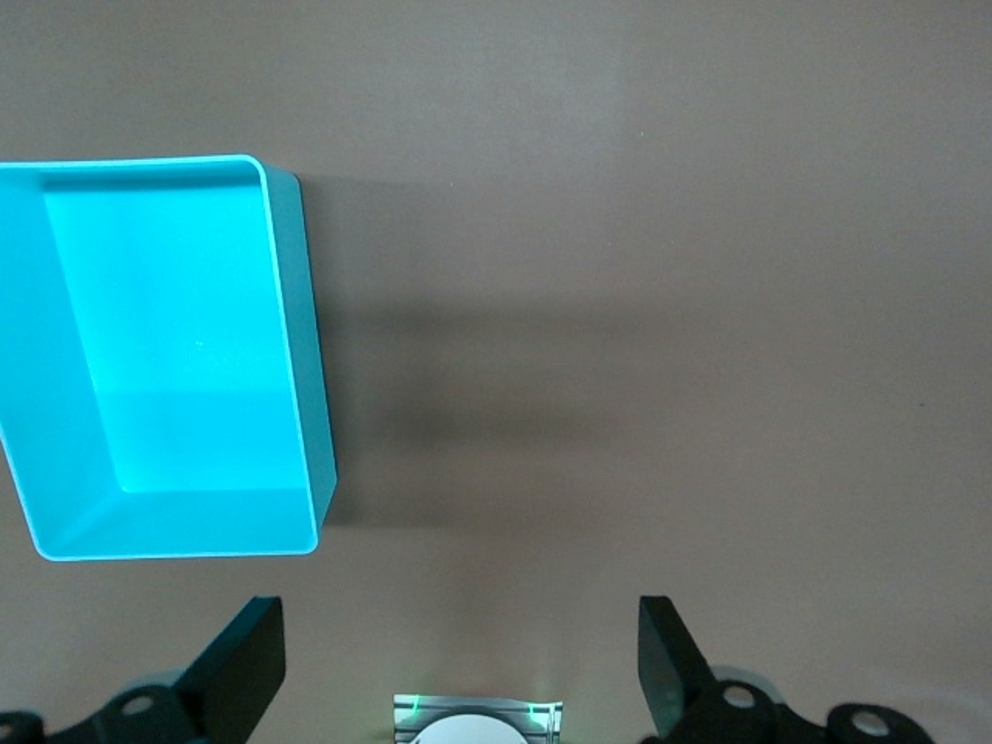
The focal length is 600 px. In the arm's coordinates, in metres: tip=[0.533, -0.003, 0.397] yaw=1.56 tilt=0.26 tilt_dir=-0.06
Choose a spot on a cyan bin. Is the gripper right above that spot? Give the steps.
Cyan bin: pixel (303, 309)
Spot straight below the gripper: (492, 297)
Error right in the picture ≈ -0.158 m
Error up in the picture ≈ 0.003 m
Picture right, in the arm's axes = (cos(yaw), sin(yaw)) = (cos(1.56), sin(1.56)) = (0.011, 1.000)
Picture up, in the arm's axes = (-sin(yaw), cos(yaw)) = (-1.000, 0.011)
Move = error right × picture right + error up × picture up = -0.158 × (0.011, 1.000) + 0.003 × (-1.000, 0.011) = (-0.005, -0.158) m
Goal = tip + move = (0.533, -0.003) + (-0.005, -0.158) = (0.528, -0.161) m
Length of the move = √((-0.005)² + (-0.158)²) = 0.158 m
Lined up (within 0.02 m)? 0.158 ≥ 0.02, so no
